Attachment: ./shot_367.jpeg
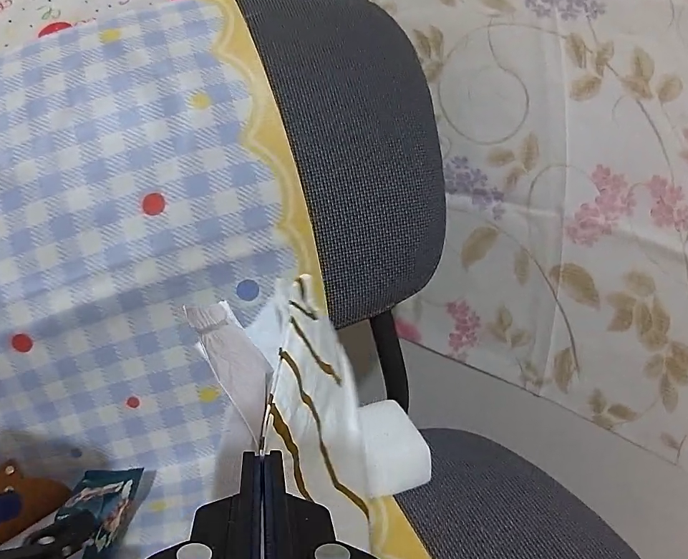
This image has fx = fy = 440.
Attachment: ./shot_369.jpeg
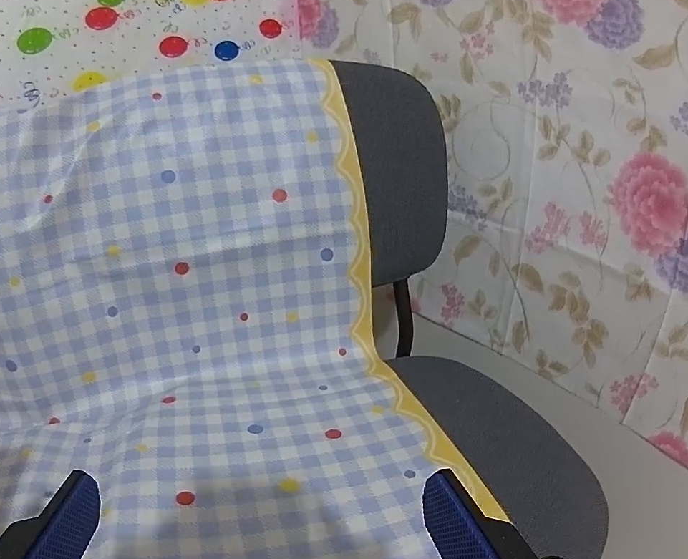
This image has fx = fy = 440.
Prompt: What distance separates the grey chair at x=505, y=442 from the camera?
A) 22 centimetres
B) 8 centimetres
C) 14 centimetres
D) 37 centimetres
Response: D

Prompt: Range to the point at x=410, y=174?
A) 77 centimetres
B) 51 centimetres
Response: B

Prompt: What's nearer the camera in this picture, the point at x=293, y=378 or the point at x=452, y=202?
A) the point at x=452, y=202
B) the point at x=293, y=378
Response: B

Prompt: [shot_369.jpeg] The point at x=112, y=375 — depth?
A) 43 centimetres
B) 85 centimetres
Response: A

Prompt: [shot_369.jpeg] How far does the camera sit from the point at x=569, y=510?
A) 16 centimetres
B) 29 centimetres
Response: B

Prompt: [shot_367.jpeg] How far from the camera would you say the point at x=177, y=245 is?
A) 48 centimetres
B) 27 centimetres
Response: B

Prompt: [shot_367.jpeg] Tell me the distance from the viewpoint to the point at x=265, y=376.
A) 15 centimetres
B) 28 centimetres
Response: A

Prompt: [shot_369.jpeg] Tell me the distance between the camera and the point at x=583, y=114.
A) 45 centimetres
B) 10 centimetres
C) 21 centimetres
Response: A

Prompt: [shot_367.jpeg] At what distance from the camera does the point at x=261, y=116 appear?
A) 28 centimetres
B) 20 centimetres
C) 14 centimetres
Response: A

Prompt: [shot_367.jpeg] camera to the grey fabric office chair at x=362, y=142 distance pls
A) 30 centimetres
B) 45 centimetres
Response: A

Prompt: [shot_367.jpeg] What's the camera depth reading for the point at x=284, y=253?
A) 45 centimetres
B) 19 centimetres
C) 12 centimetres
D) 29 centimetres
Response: D

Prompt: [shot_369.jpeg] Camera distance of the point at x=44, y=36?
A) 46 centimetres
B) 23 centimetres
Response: A

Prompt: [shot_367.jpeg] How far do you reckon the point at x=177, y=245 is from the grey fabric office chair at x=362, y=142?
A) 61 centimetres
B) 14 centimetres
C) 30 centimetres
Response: B

